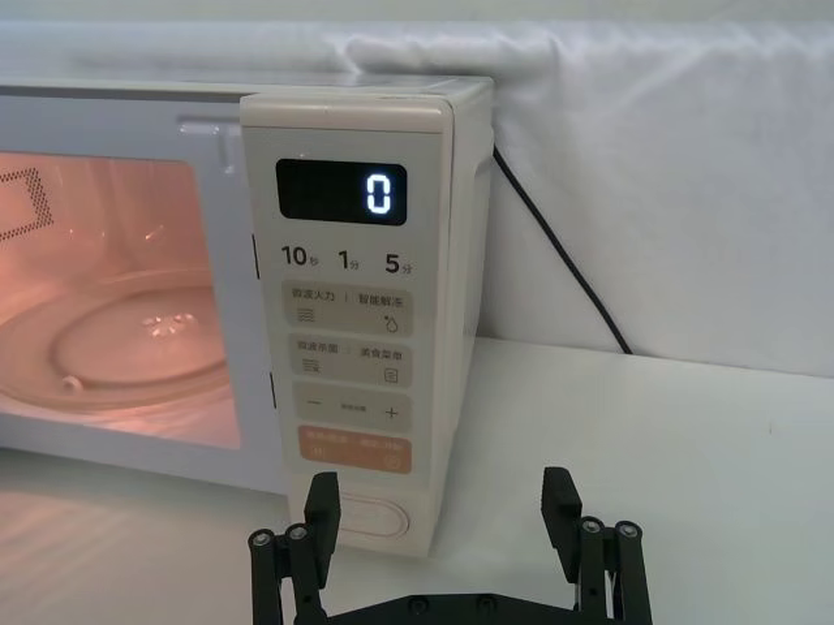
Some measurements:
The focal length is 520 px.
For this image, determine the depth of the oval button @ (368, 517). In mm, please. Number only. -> 280
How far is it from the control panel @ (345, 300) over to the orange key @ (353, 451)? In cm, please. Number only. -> 8.4
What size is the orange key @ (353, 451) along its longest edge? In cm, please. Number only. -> 5.8
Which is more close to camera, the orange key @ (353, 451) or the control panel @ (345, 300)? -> control panel
